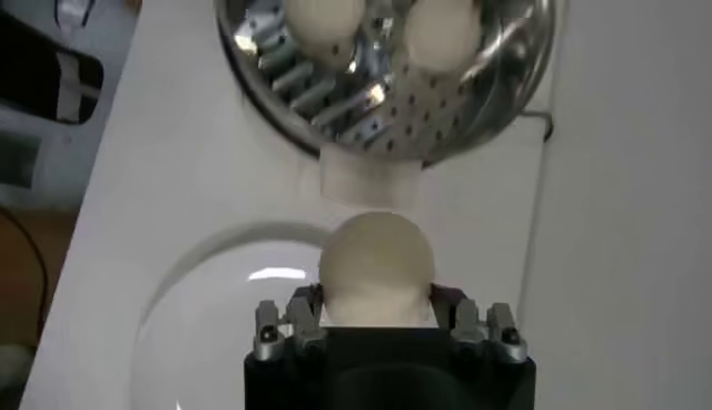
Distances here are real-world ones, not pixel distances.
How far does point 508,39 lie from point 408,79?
103 millimetres

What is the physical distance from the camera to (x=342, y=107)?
1.163 feet

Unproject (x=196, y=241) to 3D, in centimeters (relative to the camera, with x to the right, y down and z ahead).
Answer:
(-19.6, 4.1, 43.5)

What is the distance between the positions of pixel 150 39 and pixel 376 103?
0.30m

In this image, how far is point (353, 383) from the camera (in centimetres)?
12.4

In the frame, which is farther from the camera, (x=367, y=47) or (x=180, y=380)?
(x=180, y=380)

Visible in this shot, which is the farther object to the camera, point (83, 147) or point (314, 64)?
point (83, 147)

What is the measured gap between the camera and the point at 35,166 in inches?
32.43

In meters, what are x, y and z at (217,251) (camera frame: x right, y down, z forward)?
(-0.173, 0.054, 0.440)

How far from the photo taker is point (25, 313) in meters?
0.98

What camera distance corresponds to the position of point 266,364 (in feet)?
0.45

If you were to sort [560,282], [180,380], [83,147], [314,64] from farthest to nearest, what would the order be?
[83,147], [560,282], [180,380], [314,64]

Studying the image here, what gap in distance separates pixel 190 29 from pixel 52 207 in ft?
2.26

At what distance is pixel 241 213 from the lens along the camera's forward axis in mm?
449

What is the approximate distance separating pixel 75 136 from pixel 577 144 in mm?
1027

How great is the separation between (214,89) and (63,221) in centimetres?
85.3

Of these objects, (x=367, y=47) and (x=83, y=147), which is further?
(x=83, y=147)

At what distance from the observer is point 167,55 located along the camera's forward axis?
1.438 feet

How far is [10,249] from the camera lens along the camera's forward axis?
0.97m

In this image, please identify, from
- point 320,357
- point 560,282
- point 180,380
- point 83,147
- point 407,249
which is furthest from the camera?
point 83,147

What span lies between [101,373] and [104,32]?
0.83 metres

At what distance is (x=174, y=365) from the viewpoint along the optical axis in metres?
0.41

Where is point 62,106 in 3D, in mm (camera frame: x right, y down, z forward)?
(-668, -225, 811)
